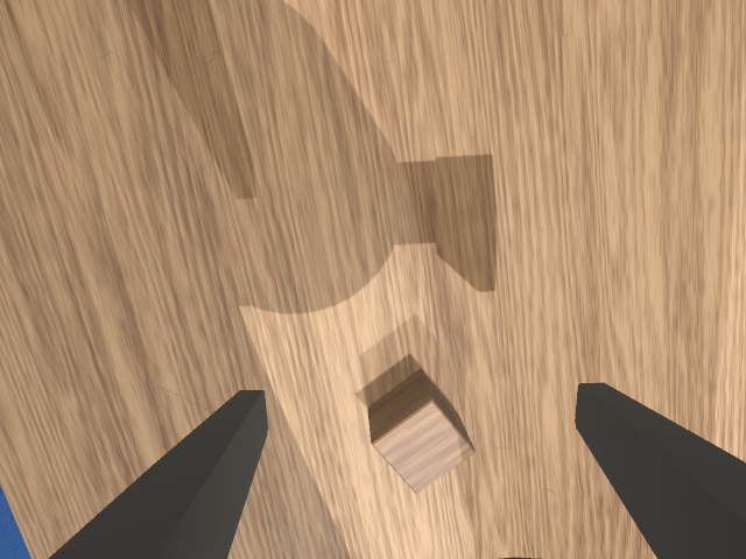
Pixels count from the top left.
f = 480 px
Q1. Please estimate how far the block lies ahead of the gripper tips along its pointing axis. In centimeters, please.
A1. 4

Q2. Give me the side offset to the spot at (652, 115), measured from the fingertips. In centimeters, please. Positive means right.
A2. 9

Q3. sideways and vertical correction to aim the gripper at the spot at (709, 177) in centimeters? Positive means right and up.
A3. 11, 5

